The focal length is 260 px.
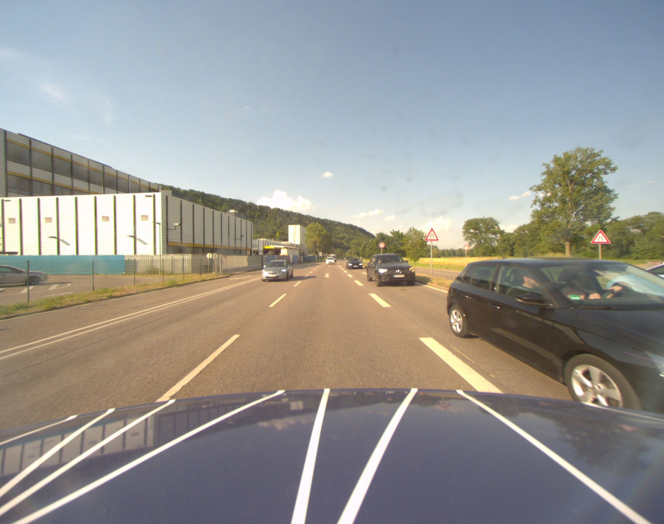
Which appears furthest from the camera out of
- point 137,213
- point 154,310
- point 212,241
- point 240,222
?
point 240,222

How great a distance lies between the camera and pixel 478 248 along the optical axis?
28.4 m

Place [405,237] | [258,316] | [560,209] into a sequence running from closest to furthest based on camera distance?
[258,316], [405,237], [560,209]

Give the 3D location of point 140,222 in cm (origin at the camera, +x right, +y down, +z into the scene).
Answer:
(-2221, -449, 2927)

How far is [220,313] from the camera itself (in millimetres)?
7974

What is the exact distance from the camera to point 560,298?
13.1 feet

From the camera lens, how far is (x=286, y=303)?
9.50 m

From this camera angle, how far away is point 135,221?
29.3 m

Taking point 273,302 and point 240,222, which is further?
point 240,222

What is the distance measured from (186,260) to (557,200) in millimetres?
101606

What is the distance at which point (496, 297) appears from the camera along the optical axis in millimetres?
3995

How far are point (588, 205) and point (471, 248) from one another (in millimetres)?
77635

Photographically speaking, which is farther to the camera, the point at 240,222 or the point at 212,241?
the point at 240,222

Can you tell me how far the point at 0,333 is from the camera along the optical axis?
619cm

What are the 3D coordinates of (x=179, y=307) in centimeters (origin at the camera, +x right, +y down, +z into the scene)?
(-552, 164, 917)

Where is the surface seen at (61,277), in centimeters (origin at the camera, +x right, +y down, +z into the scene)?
(-2568, 150, 2378)

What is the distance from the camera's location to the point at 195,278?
20.6 metres

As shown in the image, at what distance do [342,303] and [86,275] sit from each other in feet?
105

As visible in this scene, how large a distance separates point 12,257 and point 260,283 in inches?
1173

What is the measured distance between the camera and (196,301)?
34.3 ft

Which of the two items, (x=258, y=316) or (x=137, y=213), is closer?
(x=258, y=316)

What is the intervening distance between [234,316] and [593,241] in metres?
18.6

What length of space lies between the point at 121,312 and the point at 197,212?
3098 cm
